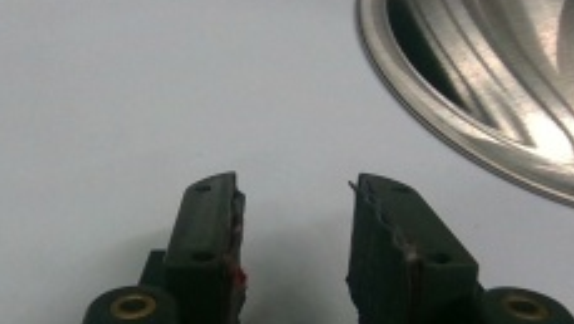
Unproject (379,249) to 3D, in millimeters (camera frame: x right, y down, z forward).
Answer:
(13, 13, 80)

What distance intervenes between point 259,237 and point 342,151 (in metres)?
0.04

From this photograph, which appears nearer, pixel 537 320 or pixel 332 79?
pixel 537 320

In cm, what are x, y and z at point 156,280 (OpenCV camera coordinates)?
(-2.0, 1.8, 7.9)

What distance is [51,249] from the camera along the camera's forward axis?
0.394 ft

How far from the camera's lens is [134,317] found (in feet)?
0.21

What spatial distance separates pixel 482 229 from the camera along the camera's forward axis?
135 mm

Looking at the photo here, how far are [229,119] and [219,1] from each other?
0.178 ft

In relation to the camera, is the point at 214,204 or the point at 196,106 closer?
the point at 214,204

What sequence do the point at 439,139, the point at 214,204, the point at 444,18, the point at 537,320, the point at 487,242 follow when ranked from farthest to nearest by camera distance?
1. the point at 444,18
2. the point at 439,139
3. the point at 487,242
4. the point at 214,204
5. the point at 537,320

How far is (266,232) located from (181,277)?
6.0 cm

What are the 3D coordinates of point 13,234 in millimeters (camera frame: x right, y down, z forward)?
(-64, 17, 121)

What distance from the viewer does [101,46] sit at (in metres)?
0.17

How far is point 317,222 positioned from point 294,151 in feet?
0.07

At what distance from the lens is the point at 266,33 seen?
6.95 inches

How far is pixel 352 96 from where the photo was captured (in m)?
0.16

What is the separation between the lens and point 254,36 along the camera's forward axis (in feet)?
0.57

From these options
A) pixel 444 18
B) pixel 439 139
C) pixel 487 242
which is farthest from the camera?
pixel 444 18

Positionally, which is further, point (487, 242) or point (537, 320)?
point (487, 242)

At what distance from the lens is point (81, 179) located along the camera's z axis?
13.3 cm

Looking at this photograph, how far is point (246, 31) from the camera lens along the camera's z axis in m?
0.18

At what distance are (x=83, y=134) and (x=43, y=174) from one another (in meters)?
0.02
